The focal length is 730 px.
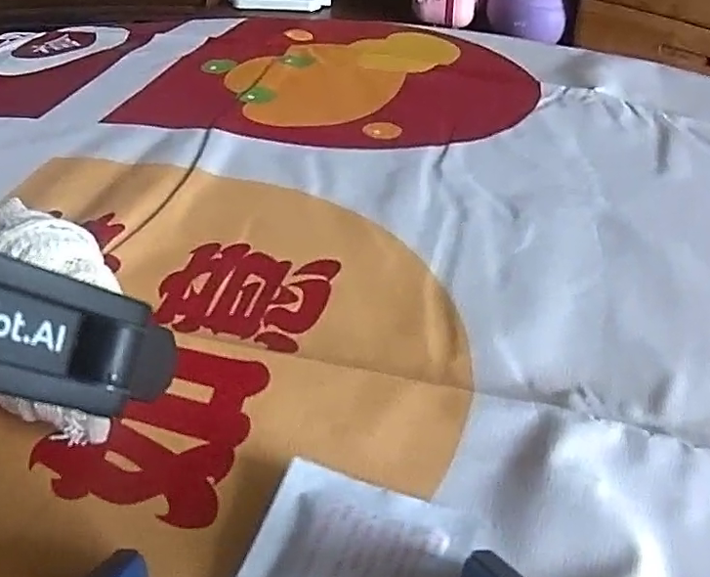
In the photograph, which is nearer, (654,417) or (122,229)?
(654,417)

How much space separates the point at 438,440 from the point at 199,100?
10.27 inches

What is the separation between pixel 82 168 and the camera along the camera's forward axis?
317mm

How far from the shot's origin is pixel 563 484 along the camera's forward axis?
17.5cm

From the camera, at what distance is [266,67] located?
1.371ft

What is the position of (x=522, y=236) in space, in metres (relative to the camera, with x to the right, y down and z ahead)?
(0.066, -0.021, 0.282)

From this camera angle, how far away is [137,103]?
378 millimetres

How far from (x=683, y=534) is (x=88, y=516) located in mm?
152

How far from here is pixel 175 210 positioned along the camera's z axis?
11.25 inches

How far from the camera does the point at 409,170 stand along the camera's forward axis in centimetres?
32.1

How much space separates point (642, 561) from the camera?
0.160m

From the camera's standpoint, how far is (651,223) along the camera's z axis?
0.300 metres

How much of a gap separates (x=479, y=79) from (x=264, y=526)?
0.325 metres

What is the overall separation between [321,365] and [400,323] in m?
0.040

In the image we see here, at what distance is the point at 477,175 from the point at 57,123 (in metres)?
0.218

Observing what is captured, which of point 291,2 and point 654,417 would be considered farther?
point 291,2

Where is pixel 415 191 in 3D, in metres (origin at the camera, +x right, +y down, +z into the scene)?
(0.025, -0.041, 0.305)

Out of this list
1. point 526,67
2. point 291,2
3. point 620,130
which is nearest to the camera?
point 620,130

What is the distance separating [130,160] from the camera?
1.053ft

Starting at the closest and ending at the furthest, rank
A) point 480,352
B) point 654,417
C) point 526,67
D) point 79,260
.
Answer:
point 79,260 → point 654,417 → point 480,352 → point 526,67

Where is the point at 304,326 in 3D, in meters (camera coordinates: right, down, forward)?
(-0.016, 0.012, 0.232)

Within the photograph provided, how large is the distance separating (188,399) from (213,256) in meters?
0.076

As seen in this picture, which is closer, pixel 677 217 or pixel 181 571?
pixel 181 571
